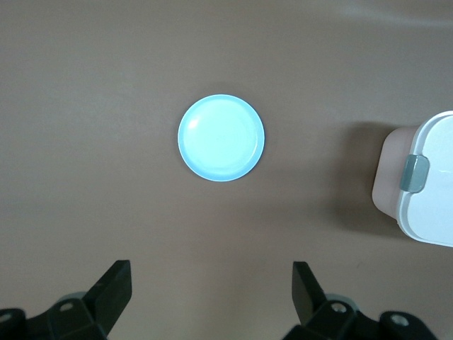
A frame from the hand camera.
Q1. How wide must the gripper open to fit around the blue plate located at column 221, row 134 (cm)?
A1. 18.5

